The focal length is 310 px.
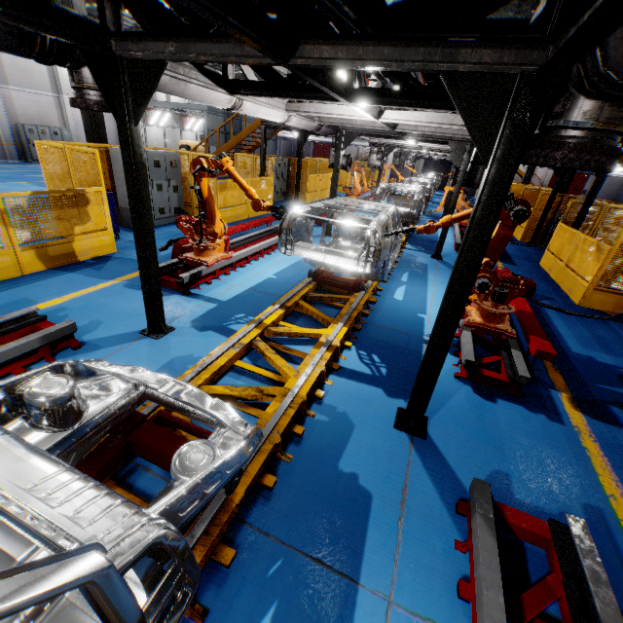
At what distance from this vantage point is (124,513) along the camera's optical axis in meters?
1.36

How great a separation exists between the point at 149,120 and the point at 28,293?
25.6 metres

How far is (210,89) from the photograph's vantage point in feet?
15.3

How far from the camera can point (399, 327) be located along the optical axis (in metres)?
5.84

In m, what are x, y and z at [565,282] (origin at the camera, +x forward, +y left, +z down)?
(8.98, -7.31, -0.83)

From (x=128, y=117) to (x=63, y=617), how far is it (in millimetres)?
4275

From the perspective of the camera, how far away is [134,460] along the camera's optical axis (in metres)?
2.93

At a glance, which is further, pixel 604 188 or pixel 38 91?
pixel 604 188

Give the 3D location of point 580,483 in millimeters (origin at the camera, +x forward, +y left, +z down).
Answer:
(3250, -2808, 1793)

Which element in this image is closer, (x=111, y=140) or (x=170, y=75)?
(x=170, y=75)

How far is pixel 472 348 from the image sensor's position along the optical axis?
4.68 metres

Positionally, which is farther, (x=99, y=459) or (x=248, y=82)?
(x=248, y=82)

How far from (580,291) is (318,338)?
294 inches

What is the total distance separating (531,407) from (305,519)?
3459 millimetres

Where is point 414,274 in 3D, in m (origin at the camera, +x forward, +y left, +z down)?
(8.72, -2.87, -1.05)

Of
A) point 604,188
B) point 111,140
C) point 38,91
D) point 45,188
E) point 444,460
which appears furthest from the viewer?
point 604,188

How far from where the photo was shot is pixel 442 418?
3.87 metres

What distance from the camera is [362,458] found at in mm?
3223

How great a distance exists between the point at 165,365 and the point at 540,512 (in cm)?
444

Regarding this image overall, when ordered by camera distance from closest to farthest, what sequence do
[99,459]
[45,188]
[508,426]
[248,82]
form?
1. [99,459]
2. [508,426]
3. [248,82]
4. [45,188]

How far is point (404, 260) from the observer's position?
9805mm

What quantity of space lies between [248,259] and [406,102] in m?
4.95

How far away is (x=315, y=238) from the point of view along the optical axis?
10945mm
